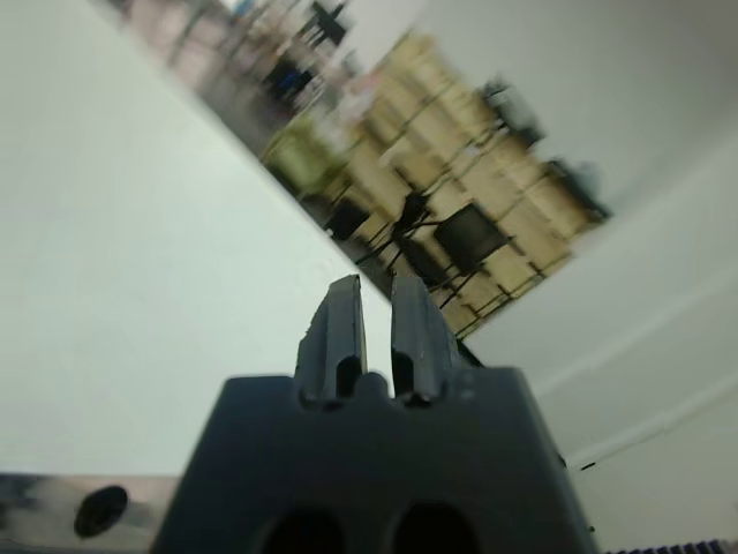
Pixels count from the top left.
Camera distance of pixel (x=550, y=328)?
approximately 8.4ft

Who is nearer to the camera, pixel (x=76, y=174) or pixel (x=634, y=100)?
pixel (x=76, y=174)

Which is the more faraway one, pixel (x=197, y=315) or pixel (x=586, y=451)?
pixel (x=586, y=451)

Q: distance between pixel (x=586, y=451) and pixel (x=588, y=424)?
approximately 0.7ft

